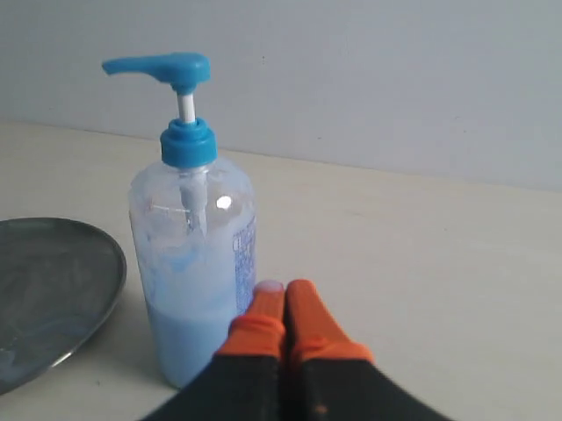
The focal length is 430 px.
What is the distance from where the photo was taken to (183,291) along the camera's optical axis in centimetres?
29.6

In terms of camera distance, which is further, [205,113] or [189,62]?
[205,113]

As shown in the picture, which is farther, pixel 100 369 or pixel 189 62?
pixel 100 369

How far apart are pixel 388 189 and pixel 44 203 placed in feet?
1.62

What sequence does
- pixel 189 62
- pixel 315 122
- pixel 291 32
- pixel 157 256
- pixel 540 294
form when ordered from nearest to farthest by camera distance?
1. pixel 189 62
2. pixel 157 256
3. pixel 540 294
4. pixel 291 32
5. pixel 315 122

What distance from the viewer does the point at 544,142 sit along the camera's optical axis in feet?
2.02

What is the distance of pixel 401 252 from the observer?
524 mm

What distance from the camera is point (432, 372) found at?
1.245 feet

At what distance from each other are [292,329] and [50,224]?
530mm

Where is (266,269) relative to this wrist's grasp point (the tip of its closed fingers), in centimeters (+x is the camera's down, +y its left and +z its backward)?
(5.3, 1.7, -37.2)

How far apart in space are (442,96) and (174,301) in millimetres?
489

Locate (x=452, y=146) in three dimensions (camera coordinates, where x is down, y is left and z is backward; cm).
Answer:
(-7.2, -26.0, -65.4)

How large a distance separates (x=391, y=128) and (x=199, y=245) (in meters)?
0.46

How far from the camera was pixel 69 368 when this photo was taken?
37.7 cm

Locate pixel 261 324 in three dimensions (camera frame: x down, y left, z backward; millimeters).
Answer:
(28, 4, -91)

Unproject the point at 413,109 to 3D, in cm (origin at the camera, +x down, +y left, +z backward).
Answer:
(-12.5, -19.6, -64.0)

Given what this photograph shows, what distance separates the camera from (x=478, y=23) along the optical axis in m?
0.56

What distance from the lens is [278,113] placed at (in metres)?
0.70

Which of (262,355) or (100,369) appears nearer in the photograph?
(262,355)

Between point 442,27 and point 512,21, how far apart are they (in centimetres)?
8.3

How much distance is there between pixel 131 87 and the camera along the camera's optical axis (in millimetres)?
752

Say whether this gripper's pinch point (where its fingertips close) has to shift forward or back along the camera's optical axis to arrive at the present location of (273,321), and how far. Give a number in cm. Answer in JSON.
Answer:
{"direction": "back", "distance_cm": 2.7}

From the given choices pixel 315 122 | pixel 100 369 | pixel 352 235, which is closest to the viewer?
pixel 100 369

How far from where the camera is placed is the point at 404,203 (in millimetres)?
621

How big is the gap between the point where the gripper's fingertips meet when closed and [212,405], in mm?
57

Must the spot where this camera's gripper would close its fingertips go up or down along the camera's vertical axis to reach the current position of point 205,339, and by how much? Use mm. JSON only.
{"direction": "down", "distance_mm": 75}

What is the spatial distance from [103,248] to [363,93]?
419mm
